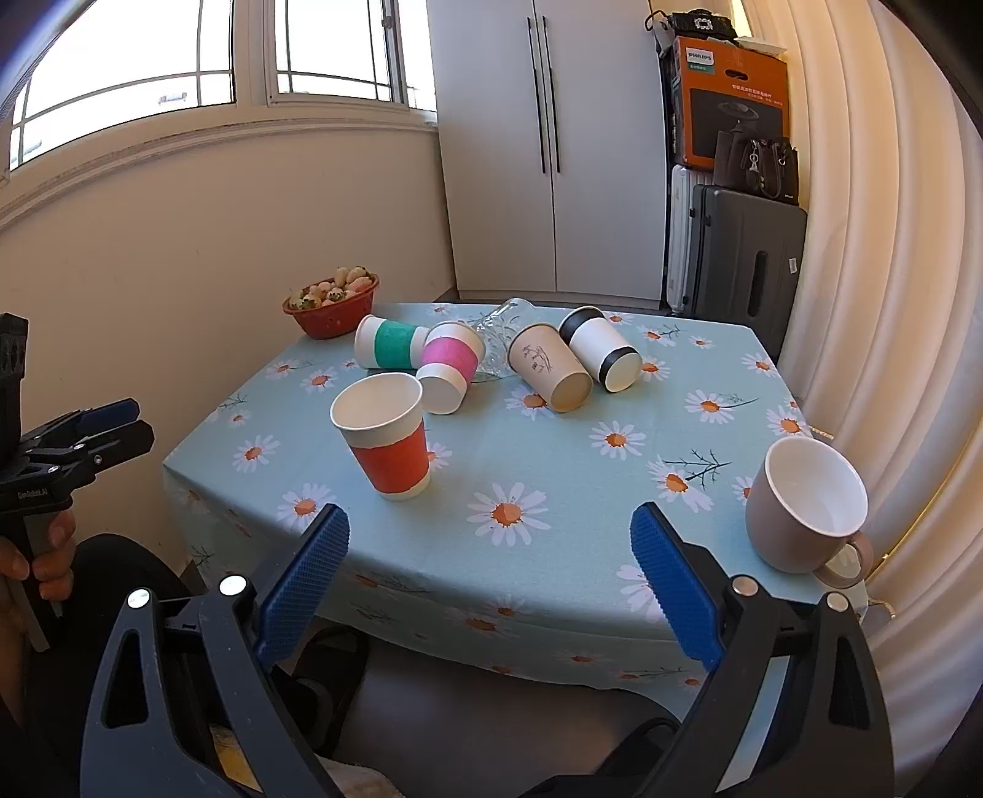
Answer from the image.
* **the kraft cup seen at x=550, y=368 real width:** 5.7 cm
* **nearer the camera, the black-and-white cup seen at x=603, y=349 or the red-sleeved paper cup seen at x=384, y=438:** the red-sleeved paper cup
* **the daisy tablecloth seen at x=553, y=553 distance from viewpoint:** 26.2 cm
* **est. distance the daisy tablecloth to the pink-sleeved cup seen at x=449, y=364:** 21.9 cm
* **which nearer the pink-sleeved cup seen at x=449, y=364 or the green-sleeved cup seen at x=391, y=343:** the pink-sleeved cup
